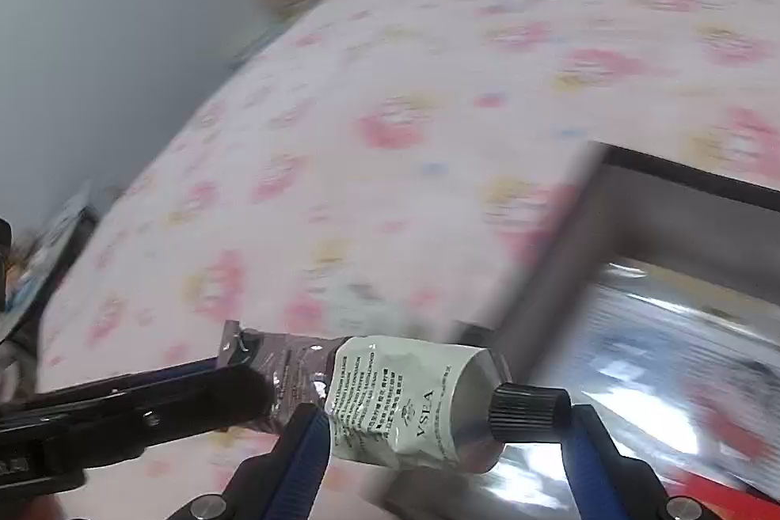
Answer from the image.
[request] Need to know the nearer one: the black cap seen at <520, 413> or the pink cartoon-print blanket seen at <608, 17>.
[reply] the black cap
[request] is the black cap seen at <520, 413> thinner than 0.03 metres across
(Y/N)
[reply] Y
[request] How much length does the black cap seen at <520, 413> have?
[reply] 0.018 metres
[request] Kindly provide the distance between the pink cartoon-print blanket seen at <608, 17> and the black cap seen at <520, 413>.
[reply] 0.583 metres
